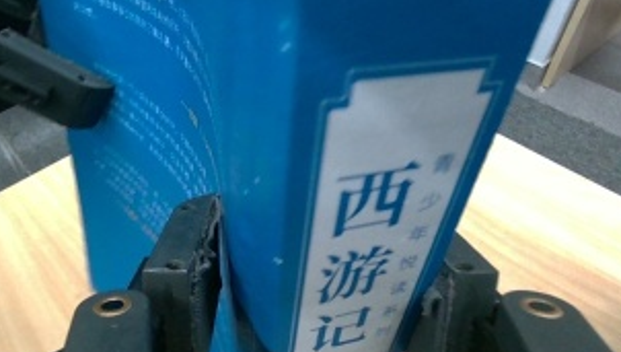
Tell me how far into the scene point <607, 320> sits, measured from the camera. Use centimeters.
32.9 cm
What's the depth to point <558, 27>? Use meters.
1.380 m
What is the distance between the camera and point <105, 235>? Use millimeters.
215 mm
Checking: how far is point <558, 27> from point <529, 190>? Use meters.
1.177 m
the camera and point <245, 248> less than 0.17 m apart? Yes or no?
yes
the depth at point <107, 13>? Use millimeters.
143 mm
